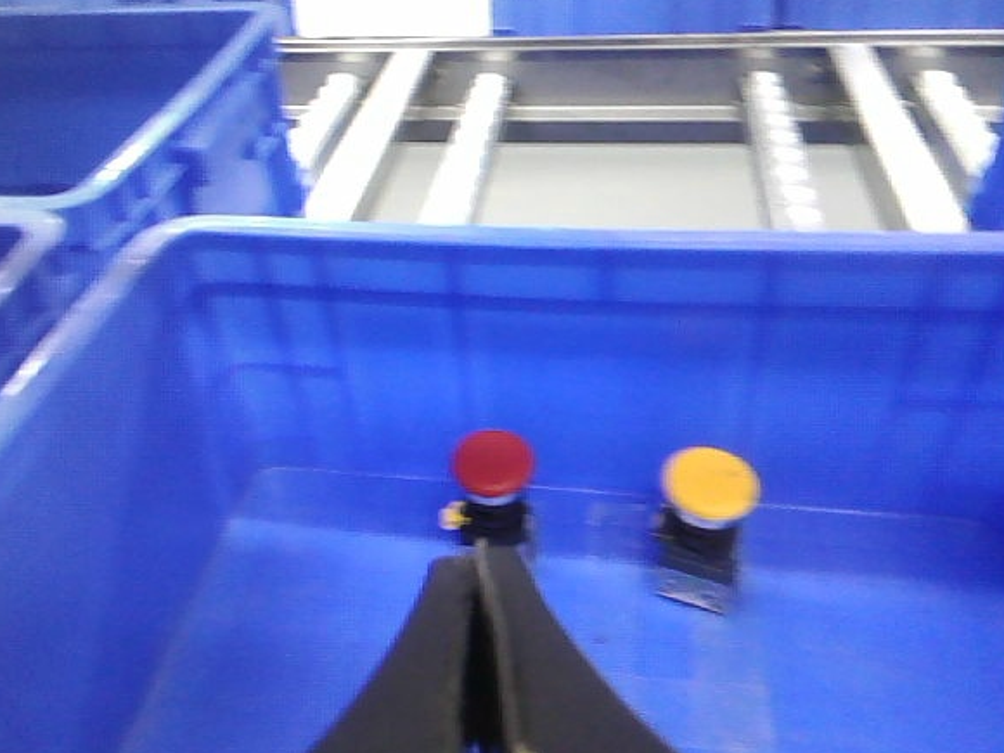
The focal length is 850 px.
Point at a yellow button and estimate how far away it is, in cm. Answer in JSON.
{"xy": [710, 482], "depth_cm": 35.7}
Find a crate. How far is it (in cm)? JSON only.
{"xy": [175, 546], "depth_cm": 40.3}
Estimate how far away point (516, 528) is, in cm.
39.5
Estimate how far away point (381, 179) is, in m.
0.81
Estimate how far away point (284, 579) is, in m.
0.43
